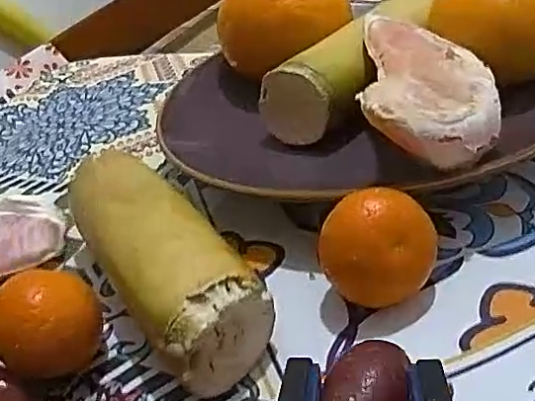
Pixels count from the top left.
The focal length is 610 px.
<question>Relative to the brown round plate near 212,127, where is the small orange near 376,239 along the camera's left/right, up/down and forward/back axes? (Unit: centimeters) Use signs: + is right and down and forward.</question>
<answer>[+6.9, +4.8, -9.8]</answer>
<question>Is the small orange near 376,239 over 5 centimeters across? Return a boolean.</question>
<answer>false</answer>
